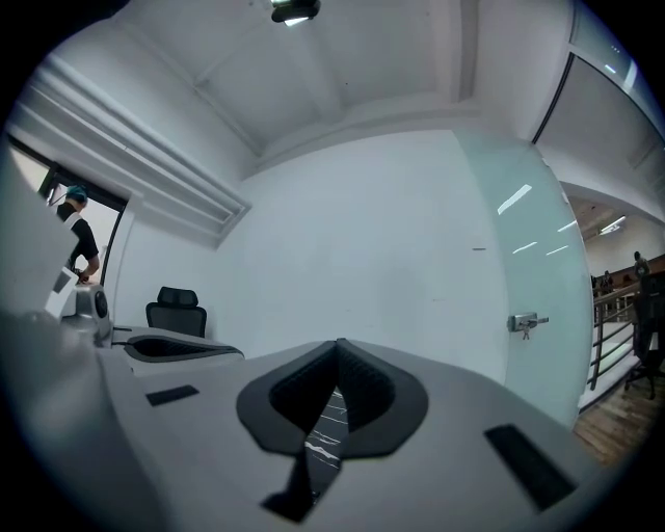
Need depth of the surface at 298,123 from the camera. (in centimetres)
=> 180 centimetres
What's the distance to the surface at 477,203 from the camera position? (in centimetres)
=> 75 centimetres
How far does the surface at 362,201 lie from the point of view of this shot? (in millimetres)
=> 1050 millimetres
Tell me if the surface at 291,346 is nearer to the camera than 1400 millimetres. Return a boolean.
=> true
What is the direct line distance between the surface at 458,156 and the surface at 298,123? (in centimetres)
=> 213 centimetres
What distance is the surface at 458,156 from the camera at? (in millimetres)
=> 859 millimetres
